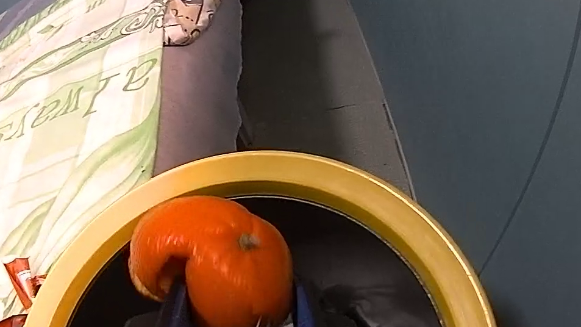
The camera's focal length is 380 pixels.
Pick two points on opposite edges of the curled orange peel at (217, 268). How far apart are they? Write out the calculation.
Real size ≈ 5.6 cm
Endpoints: (148, 211), (282, 322)
Apparent size = √((282 - 148)² + (322 - 211)²) = 174 px
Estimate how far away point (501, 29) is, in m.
0.219
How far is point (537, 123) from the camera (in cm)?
19.9
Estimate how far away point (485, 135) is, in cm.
30.8
